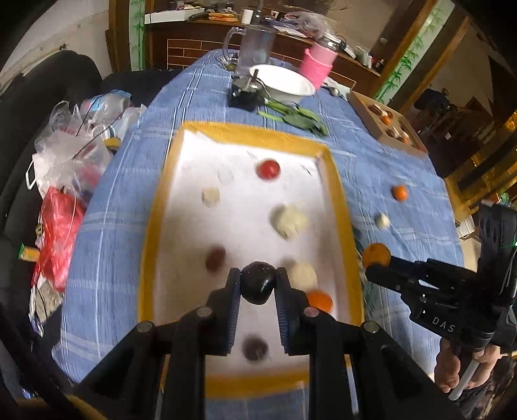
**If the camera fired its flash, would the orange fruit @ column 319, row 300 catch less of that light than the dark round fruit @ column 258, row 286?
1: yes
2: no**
1

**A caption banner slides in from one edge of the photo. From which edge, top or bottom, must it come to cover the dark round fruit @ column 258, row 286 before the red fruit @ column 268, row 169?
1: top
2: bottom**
2

